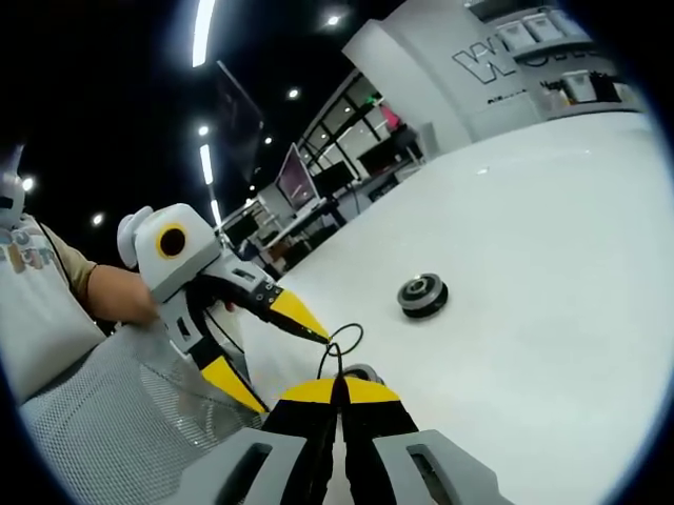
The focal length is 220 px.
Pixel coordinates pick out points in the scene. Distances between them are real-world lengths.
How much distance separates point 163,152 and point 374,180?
8.181 ft

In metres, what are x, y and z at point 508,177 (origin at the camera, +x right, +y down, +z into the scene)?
(0.306, -0.164, 0.294)

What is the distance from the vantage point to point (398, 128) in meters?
2.17

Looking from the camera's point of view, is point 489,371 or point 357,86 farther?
point 357,86

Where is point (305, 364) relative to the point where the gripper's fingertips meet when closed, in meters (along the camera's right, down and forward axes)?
(-0.039, 0.039, 0.089)

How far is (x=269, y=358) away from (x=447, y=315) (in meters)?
0.22

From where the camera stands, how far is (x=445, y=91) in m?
1.44

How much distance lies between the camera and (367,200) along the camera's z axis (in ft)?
6.72

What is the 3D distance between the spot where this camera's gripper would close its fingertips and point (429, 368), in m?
0.06

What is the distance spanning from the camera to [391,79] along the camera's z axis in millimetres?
1707

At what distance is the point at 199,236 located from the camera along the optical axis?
5.93 inches

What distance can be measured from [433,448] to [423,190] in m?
0.59

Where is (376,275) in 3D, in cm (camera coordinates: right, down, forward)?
(4.9, 1.0, 29.5)

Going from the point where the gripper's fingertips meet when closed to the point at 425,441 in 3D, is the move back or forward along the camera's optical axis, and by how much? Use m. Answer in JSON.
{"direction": "back", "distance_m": 0.079}

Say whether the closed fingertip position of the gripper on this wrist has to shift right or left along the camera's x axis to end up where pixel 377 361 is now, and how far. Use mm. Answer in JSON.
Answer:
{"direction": "right", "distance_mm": 26}

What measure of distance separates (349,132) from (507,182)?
3563mm

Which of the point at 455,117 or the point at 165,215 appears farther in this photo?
the point at 455,117

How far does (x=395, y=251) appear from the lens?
1.055 ft

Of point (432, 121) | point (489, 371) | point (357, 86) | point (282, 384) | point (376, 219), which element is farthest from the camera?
point (357, 86)

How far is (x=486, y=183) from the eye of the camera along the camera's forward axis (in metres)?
0.33

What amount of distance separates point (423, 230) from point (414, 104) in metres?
2.27

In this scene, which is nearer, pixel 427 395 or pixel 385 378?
pixel 427 395

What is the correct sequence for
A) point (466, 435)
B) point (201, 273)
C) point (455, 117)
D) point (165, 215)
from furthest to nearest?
point (455, 117) > point (201, 273) > point (165, 215) > point (466, 435)

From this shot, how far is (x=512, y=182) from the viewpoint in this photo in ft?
0.88

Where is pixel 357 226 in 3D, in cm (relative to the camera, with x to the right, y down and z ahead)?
(5.0, -11.3, 61.1)

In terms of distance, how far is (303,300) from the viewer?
0.37m

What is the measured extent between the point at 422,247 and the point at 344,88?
11.882 feet
